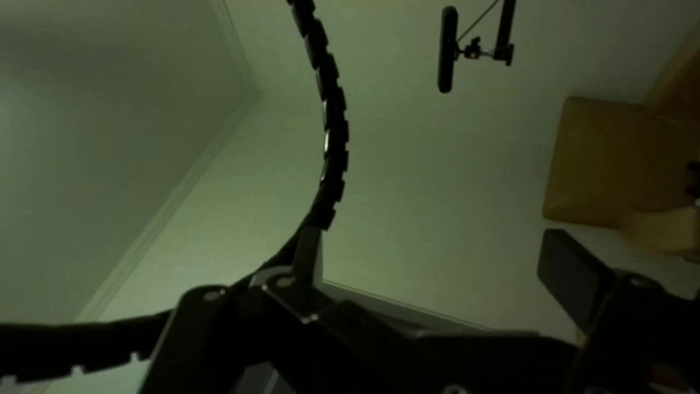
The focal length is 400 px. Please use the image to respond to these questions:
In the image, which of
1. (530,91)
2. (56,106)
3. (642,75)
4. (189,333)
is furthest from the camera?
(530,91)

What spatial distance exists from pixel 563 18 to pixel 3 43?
181.7 centimetres

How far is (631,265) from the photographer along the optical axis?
164.4cm

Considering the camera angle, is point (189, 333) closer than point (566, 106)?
Yes

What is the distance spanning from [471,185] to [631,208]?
65.1cm

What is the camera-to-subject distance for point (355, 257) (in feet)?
6.26

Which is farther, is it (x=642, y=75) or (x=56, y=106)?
(x=642, y=75)

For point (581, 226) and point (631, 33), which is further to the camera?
point (581, 226)

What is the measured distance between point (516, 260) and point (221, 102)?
1.65m

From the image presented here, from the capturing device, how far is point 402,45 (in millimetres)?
1740

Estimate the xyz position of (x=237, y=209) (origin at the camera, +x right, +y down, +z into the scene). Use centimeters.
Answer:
(-56.7, 5.5, 197.0)

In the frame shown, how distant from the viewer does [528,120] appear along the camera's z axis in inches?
74.87

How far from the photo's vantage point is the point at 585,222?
173.7 cm

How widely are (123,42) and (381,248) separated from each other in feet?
4.42

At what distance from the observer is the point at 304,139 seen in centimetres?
212.3

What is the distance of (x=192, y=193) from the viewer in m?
2.06

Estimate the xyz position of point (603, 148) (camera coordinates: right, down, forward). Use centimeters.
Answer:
(104.3, -21.1, 167.0)

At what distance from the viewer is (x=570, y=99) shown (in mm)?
1764

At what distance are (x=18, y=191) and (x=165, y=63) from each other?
74.3cm

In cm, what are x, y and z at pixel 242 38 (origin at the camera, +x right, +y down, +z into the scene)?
(-53.5, -77.9, 195.1)

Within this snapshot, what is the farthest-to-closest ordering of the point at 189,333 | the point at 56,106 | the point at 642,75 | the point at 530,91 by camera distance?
the point at 530,91 > the point at 642,75 > the point at 56,106 > the point at 189,333

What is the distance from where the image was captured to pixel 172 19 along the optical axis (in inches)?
66.02

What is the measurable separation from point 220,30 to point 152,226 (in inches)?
39.46
